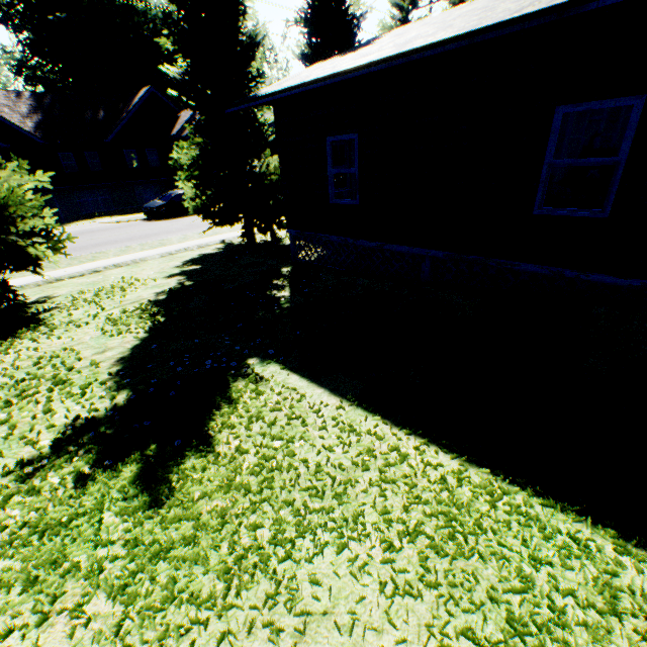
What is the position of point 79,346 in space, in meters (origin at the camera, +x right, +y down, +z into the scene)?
(-4.97, 0.46, 6.59)

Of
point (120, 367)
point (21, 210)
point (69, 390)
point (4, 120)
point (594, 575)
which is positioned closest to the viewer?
point (594, 575)

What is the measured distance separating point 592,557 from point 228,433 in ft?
12.1

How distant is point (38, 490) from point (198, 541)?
6.77ft

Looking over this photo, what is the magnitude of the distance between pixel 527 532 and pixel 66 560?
4.07 metres

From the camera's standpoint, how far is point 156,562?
9.29ft

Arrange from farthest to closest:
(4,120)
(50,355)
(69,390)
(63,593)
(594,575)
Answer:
1. (4,120)
2. (50,355)
3. (69,390)
4. (63,593)
5. (594,575)

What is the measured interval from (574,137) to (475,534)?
15.4 meters

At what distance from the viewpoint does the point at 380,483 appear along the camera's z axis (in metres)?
3.34

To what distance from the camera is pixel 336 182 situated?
1636 centimetres

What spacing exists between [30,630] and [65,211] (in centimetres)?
3742

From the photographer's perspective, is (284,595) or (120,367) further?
(120,367)

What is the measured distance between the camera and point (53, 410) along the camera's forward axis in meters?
4.66

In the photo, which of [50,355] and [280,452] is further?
[50,355]

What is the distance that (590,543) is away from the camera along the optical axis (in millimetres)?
2633

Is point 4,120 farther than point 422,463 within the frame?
Yes

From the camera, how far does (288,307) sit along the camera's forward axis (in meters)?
7.56

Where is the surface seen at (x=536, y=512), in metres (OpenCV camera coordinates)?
(1.89, 1.67, 2.87)

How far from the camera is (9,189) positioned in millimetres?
7551

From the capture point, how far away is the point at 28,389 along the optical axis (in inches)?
208

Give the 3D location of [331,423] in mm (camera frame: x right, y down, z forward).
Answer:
(98, 1287, 4180)

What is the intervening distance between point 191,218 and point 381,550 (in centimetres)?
2336

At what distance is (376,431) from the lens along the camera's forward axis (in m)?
3.95
